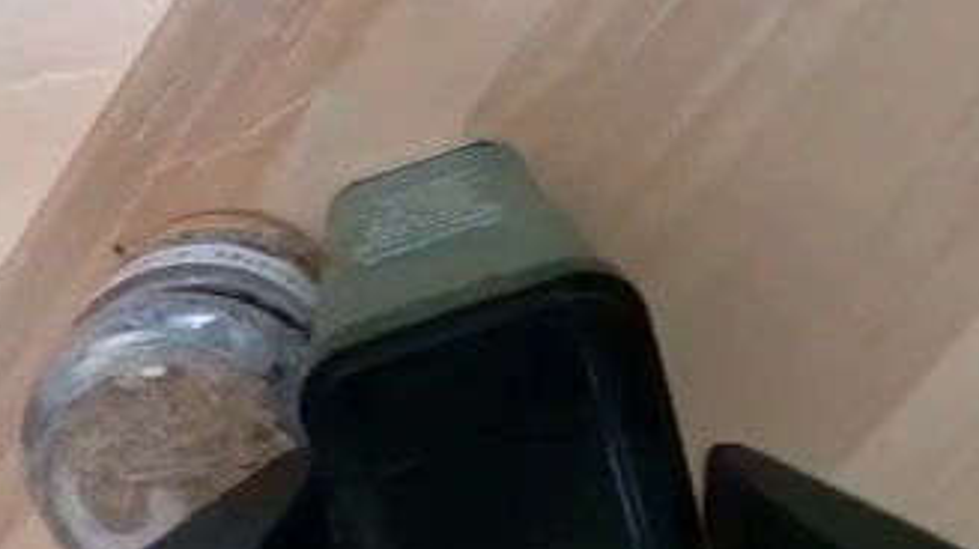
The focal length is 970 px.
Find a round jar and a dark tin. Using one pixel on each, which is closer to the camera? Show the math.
Round jar: at (153, 410), depth ≈ 10.9 cm
Dark tin: at (511, 529), depth ≈ 8.6 cm
Depths: 8.6 < 10.9
Answer: dark tin
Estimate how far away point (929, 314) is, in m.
0.169
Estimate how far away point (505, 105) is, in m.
0.155
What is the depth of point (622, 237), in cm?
16.3
